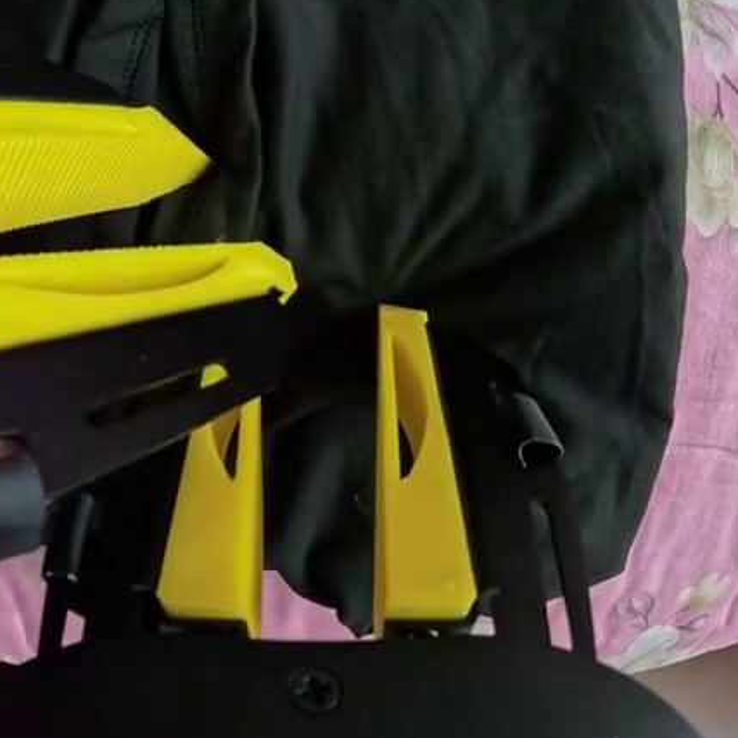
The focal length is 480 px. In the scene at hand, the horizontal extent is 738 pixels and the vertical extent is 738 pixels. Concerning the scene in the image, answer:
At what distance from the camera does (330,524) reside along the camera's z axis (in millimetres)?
195

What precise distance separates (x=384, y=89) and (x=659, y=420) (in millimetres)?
185

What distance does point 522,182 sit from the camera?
0.169m

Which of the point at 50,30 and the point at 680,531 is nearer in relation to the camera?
the point at 50,30

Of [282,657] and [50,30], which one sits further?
[50,30]

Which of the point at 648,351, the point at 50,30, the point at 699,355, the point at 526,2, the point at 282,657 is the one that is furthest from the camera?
the point at 699,355

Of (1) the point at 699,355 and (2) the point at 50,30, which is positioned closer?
(2) the point at 50,30

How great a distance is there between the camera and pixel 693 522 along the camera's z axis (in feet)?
0.859

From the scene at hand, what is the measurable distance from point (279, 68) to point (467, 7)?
0.269 feet

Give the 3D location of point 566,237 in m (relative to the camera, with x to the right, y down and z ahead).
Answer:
(0.077, -0.049, 0.175)

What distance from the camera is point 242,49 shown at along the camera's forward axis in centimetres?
13.6

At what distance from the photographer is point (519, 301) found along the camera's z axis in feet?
0.593

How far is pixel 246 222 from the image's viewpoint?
15.5cm

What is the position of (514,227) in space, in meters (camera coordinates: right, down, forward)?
(0.056, -0.052, 0.174)

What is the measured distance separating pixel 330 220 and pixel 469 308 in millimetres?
62

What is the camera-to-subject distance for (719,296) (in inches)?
8.66

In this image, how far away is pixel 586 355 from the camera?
0.188m

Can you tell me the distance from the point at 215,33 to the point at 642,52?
0.171 m

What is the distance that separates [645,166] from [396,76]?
0.105 m

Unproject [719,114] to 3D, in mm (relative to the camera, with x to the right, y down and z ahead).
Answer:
(191, -126, 196)

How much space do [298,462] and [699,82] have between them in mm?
271

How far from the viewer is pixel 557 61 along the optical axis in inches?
6.30

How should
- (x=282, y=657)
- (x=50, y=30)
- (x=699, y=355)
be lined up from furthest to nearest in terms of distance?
(x=699, y=355) → (x=50, y=30) → (x=282, y=657)
